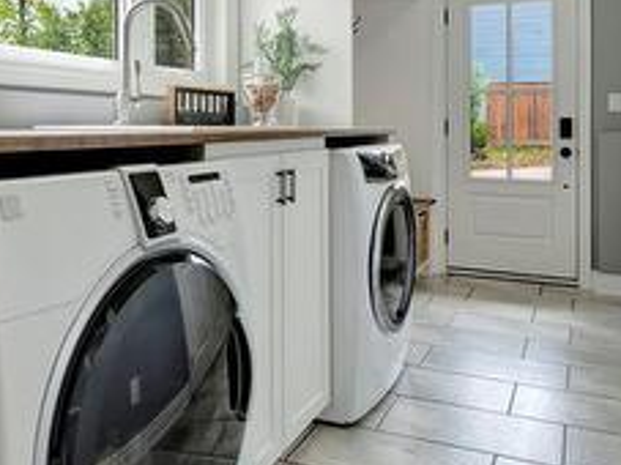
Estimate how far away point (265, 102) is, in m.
2.842
